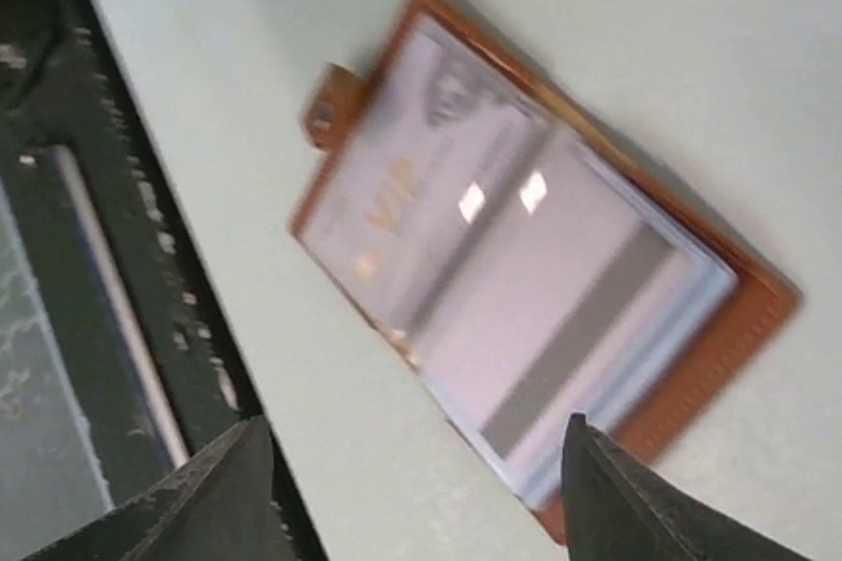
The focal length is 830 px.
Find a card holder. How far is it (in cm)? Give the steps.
Position in the image: (469, 166)
Edges: (401, 353), (612, 142)
Size in the image = sqrt((612 - 401)**2 + (353 - 142)**2) = 298 px
Actual size ~ 9.8 cm
Distance from the camera = focal length * actual size / size in the image = 830 * 9.8 / 298 = 27.3 cm
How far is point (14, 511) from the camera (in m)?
0.505
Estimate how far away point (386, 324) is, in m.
0.288
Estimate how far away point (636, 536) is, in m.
0.099
